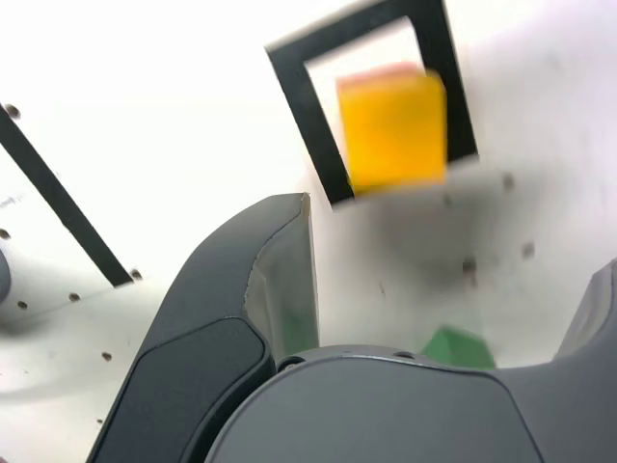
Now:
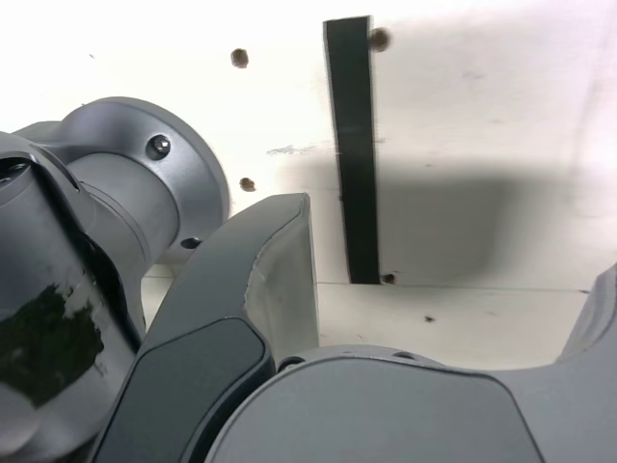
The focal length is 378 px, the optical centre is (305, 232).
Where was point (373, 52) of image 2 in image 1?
[14, 119]
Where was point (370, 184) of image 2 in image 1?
[73, 206]
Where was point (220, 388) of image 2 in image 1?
on the gripper
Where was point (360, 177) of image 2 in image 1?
[63, 203]
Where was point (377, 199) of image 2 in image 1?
[84, 215]
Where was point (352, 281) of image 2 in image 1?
[114, 285]
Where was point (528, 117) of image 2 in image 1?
[126, 126]
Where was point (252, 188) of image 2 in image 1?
[7, 235]
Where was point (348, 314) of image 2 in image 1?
[132, 315]
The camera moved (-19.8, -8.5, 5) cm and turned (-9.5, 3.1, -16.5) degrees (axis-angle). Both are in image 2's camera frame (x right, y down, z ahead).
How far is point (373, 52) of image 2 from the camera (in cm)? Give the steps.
Same point in image 1: (14, 119)
Lens distortion: small
Corrected for the turn = (14, 119) rotated by (9.5, -3.1, 16.5) degrees = (12, -55)
Shift in x = 12 − 373 = -361 px
Pixels from centre = 12 − 305 = -293 px
Depth = (focal length × move right − pixels from centre × move ahead) / shift = (378 × (-19.8) − (-293) × 5) / (-361) = (-7484.4 − (-1465)) / (-361) = -6019.4 / (-361) = 16.7 cm
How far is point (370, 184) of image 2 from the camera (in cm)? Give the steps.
Same point in image 1: (73, 206)
Lens distortion: small
Corrected for the turn = (73, 206) rotated by (9.5, -3.1, 16.5) degrees = (61, 66)
Shift in x = 61 − 370 = -309 px
Pixels from centre = 61 − 305 = -244 px
Depth = (focal length × move right − pixels from centre × move ahead) / shift = (378 × (-19.8) − (-244) × 5) / (-309) = (-7484.4 − (-1220)) / (-309) = -6264.4 / (-309) = 20.3 cm
